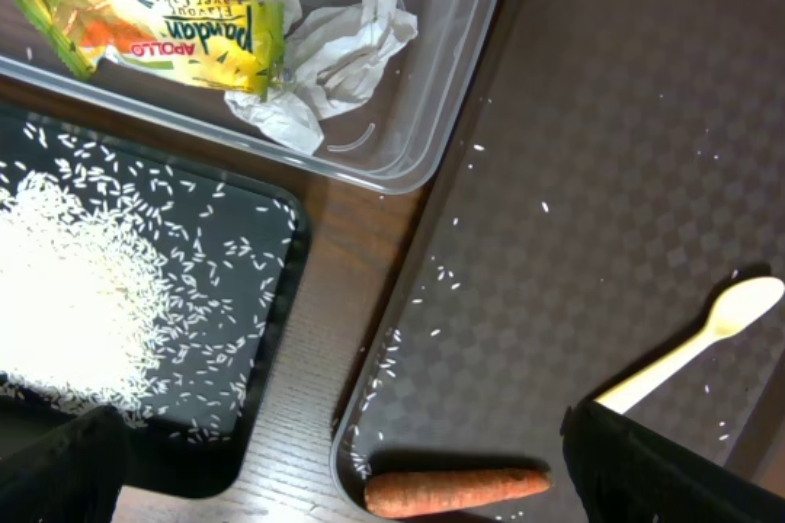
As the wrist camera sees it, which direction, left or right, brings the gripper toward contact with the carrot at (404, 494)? Right
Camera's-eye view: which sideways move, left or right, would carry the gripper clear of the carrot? Left
